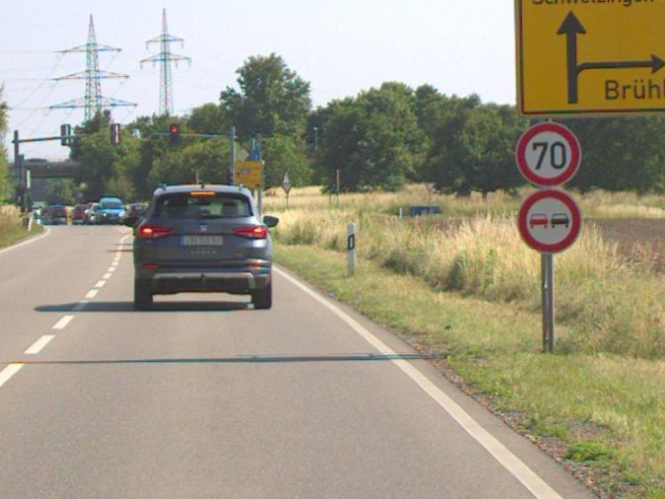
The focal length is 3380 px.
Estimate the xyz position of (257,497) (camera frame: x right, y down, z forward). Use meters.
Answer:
(-0.36, 1.19, 16.36)

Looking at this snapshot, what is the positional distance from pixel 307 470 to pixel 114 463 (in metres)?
1.16

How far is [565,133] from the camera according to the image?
30.8 metres

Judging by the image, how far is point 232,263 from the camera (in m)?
41.9

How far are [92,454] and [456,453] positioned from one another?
2.06 metres

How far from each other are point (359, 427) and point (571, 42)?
34.6ft

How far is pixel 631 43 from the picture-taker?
1211 inches

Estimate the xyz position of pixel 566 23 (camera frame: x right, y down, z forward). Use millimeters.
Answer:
(2131, -2046, 30739)

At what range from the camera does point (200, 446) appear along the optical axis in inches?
770

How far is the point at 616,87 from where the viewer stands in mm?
30786

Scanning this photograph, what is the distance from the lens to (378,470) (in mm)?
18102

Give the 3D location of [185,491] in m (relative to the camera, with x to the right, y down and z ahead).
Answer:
(-0.73, 1.19, 16.77)

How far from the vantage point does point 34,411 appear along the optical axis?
74.0ft

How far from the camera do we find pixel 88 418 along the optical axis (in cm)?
2175

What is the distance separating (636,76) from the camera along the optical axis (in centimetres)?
3077
